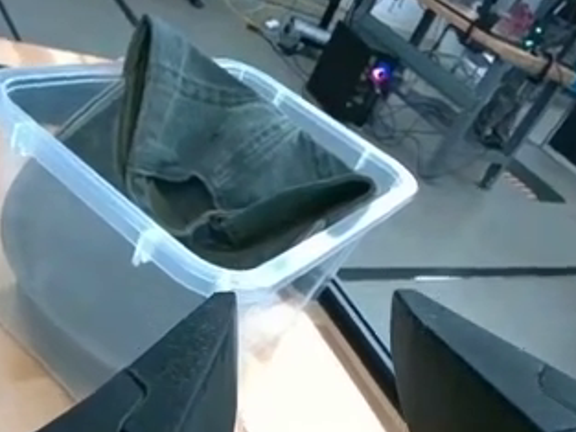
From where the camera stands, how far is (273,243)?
34.9cm

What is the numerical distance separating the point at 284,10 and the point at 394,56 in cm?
196.6

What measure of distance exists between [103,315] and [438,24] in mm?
4004

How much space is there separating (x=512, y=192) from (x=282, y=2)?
2.659m

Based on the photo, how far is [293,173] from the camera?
0.414 metres

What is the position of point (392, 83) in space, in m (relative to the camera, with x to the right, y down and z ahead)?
(0.645, -0.820, 3.724)

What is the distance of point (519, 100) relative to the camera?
3.622 metres

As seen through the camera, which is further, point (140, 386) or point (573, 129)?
point (573, 129)

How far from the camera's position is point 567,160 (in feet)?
17.622

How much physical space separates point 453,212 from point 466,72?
90.1 cm

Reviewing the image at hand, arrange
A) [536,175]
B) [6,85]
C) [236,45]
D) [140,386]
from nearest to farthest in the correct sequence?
[140,386] → [6,85] → [236,45] → [536,175]

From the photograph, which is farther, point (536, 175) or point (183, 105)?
point (536, 175)

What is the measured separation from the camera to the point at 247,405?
39.9 centimetres

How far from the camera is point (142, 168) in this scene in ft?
1.234

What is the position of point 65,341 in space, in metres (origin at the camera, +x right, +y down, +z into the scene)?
(-0.128, 0.072, 0.338)

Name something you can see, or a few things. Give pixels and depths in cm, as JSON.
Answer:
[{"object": "dark green hat", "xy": [218, 170], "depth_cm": 39.7}]

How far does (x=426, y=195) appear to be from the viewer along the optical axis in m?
3.351

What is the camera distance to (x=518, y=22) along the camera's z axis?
11.303 feet
